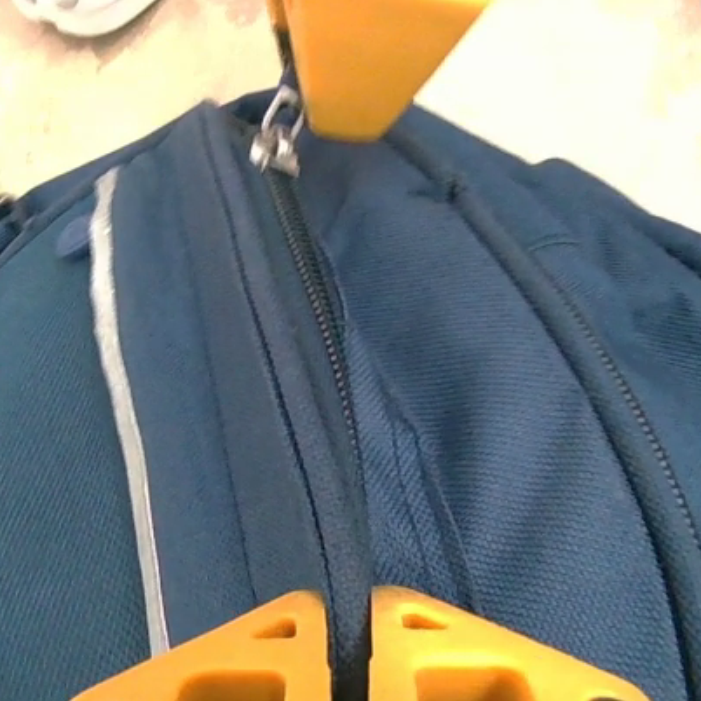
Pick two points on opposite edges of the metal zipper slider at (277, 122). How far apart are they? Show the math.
True size ≈ 1.5 cm
Edge pixels: (273, 167), (282, 86)
Size in the image = √((282 − 273)² + (167 − 86)²) = 81 px
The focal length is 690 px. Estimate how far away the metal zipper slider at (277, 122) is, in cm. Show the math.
Distance = focal length × true size ÷ size in the image = 690 × 1.5 ÷ 81 = 12.8 cm
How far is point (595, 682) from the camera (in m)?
0.066
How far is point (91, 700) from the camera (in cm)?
6.5
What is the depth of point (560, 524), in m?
0.109
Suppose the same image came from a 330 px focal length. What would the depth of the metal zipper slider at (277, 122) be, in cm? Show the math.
Distance = focal length × true size ÷ size in the image = 330 × 1.5 ÷ 81 = 6.1 cm
